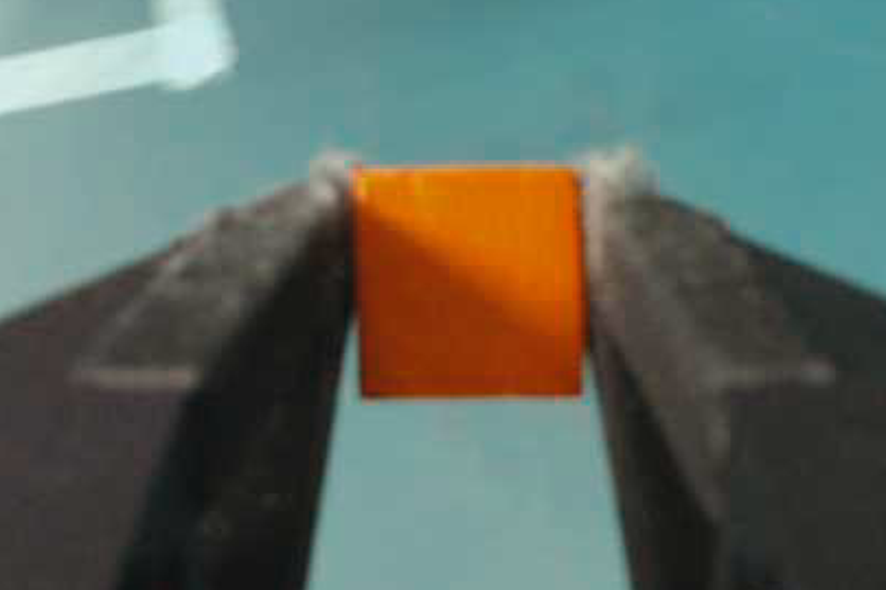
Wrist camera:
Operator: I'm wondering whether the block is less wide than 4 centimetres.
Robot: yep
